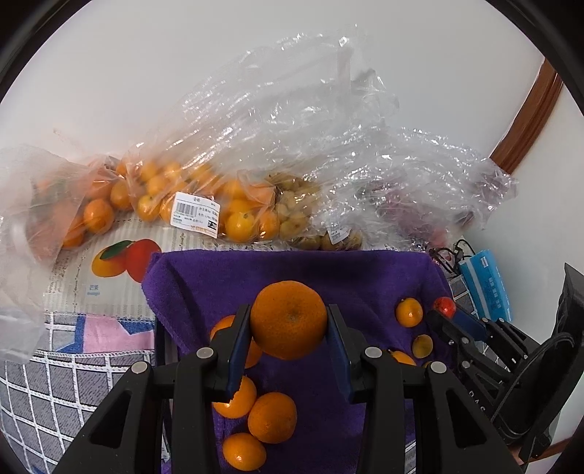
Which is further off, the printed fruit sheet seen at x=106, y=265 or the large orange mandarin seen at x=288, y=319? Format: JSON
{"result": "printed fruit sheet"}
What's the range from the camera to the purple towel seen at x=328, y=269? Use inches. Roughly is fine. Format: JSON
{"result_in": 9}
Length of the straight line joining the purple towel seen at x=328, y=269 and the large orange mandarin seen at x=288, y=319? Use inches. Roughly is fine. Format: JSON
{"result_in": 5}
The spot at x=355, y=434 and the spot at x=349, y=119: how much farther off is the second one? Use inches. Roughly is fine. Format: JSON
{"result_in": 2}
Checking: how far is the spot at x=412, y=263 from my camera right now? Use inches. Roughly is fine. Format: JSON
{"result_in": 10}
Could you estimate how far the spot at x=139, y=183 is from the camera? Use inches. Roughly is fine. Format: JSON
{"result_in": 8}
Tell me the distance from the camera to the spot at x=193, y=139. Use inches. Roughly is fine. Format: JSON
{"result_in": 7}
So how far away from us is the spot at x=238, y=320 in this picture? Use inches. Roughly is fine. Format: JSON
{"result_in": 4}
